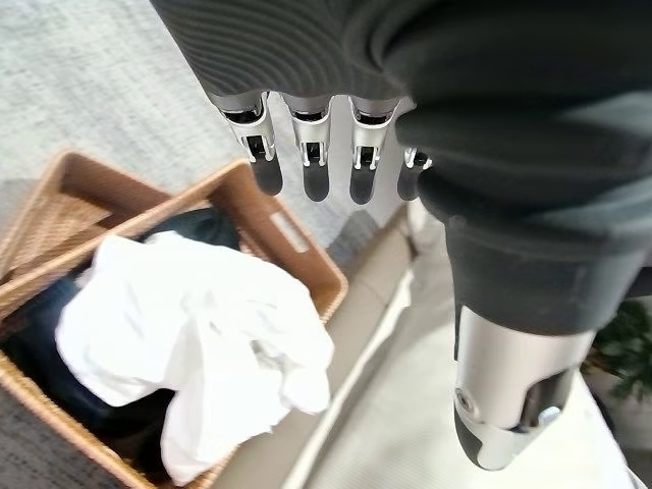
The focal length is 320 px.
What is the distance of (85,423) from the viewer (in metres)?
0.313

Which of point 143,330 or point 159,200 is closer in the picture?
point 143,330

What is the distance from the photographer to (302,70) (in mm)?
75

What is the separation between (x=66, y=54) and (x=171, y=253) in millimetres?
526

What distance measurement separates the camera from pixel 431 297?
2.014 ft

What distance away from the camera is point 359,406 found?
0.450 m

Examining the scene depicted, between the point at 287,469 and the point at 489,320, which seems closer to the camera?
the point at 489,320

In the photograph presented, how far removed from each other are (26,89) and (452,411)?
32.41 inches

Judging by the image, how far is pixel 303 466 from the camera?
1.299 ft

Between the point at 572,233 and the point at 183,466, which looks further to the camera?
the point at 183,466

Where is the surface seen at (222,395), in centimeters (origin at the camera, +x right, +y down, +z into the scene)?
(-12.1, 14.7, 35.1)

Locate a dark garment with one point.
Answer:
(41, 331)

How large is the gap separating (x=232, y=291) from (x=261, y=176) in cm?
24.5

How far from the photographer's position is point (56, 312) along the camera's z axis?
32.3 cm

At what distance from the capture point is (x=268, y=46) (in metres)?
0.070

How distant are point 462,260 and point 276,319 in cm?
34.5

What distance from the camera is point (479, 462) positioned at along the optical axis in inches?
3.27

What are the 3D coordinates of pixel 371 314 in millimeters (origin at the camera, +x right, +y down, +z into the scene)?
(72, 95, 576)
